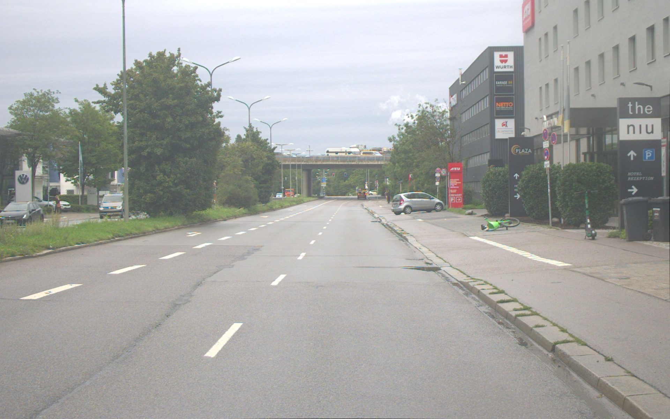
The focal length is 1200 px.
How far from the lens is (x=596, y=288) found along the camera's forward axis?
17153 mm

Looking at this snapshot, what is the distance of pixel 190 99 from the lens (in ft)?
186

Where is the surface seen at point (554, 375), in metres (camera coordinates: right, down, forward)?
(1.88, 1.44, 10.15)

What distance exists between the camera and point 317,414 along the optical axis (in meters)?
8.33

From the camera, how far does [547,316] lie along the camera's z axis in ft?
45.2

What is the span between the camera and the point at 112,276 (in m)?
21.7

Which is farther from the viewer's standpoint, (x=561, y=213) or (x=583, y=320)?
(x=561, y=213)

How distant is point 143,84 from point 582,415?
5044 centimetres

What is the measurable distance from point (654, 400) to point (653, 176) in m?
23.9

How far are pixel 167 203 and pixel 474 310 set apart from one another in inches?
1642

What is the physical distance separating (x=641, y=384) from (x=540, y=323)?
4.21 m

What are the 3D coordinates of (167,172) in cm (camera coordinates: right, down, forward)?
(-777, -153, 5632)

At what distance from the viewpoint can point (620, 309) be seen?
1421 cm

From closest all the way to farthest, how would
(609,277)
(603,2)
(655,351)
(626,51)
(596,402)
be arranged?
(596,402), (655,351), (609,277), (626,51), (603,2)

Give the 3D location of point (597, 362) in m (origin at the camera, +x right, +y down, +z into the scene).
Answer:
(2.21, 1.31, 10.00)

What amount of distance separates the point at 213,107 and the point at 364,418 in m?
50.0

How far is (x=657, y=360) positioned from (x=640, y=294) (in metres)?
5.86

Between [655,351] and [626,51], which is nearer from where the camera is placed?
[655,351]

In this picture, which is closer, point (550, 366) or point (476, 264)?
point (550, 366)

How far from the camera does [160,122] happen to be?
5639 cm

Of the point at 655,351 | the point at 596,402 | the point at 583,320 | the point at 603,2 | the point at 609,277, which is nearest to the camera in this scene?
the point at 596,402

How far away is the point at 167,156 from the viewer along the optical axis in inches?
2227

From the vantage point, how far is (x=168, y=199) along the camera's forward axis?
184 ft
